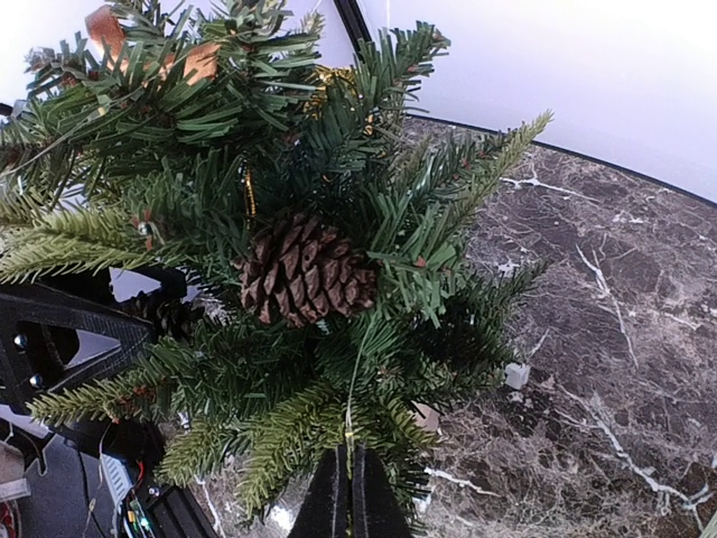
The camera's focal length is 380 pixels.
Estimate how far from the lens the point at (573, 108) is.
A. 47 cm
B. 71 cm
A
Estimate how far from the lens the point at (560, 204) is.
A. 46 cm
B. 23 cm
C. 6 cm
D. 12 cm
A
Estimate how far from the lens the point at (134, 127) is.
A. 8 cm
B. 15 cm
C. 4 cm
A
